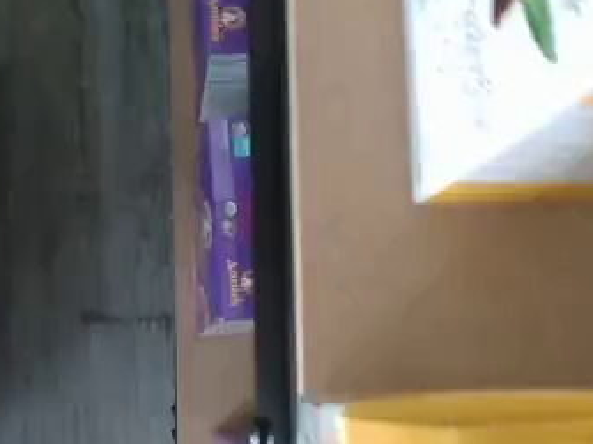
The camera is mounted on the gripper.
The camera is separated from the spot at column 110, row 110 by 1.002 meters.
Of the spot at column 48, row 290 and the tan shelf board at column 374, row 303, the camera is farther from the spot at column 48, row 290.
The spot at column 112, row 436 sits 0.950 meters from the camera.
The distance from the camera to the spot at column 560, row 59 is 0.175 meters.
The actual distance between the spot at column 560, row 59 and the tan shelf board at column 374, row 303 is close to 0.100 meters.
Comparing the spot at column 259, row 283 and the spot at column 181, row 110, the more distant object is the spot at column 181, row 110.
